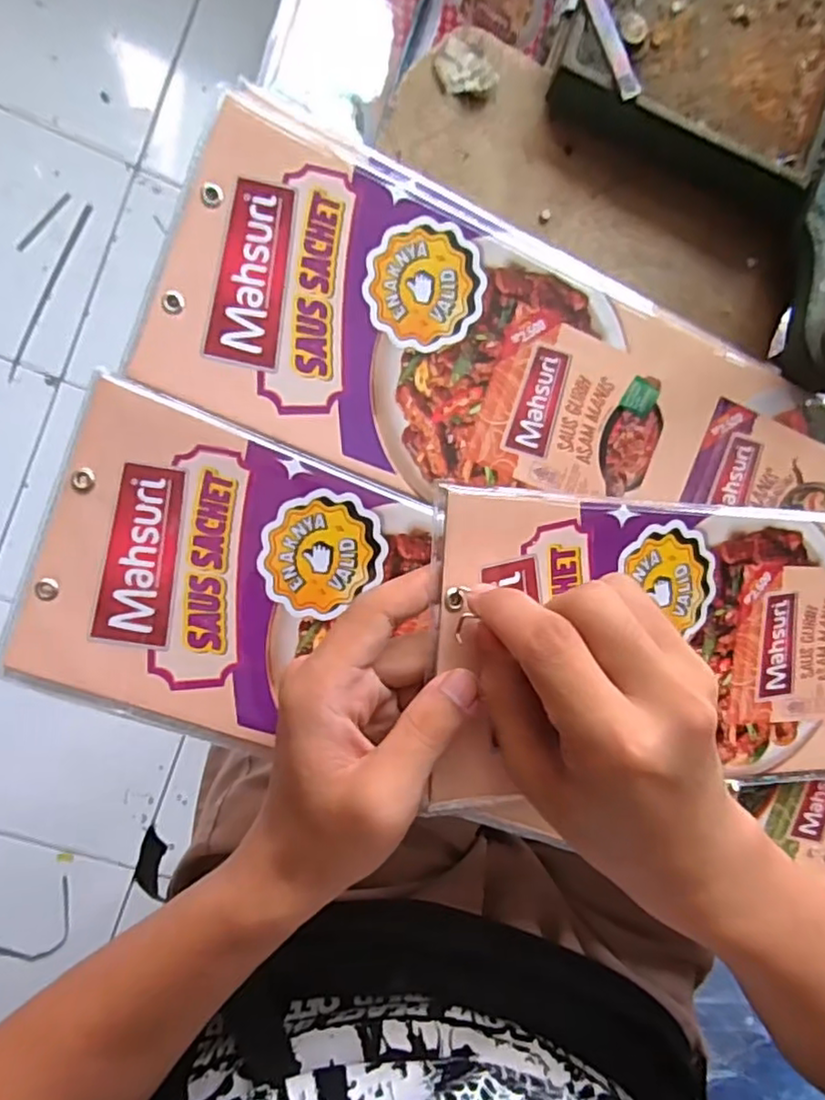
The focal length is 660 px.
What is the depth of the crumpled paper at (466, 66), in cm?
30.6
